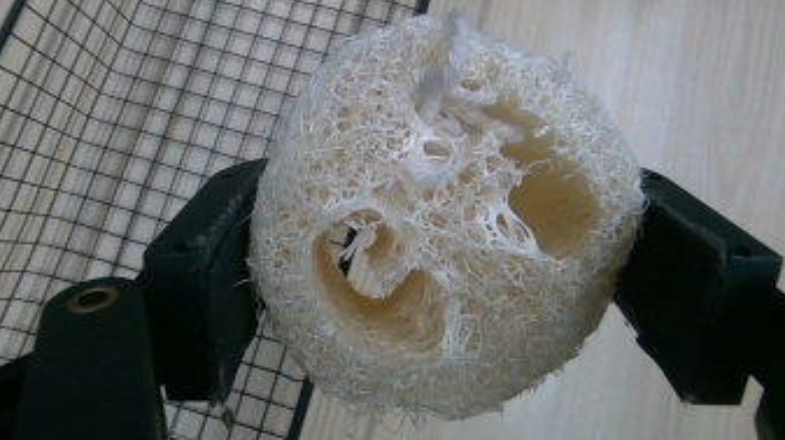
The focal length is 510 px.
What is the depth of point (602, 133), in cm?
7.6
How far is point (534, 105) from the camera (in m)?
0.074
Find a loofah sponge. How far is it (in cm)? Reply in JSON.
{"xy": [448, 147], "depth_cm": 7.4}
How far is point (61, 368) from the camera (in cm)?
5.3
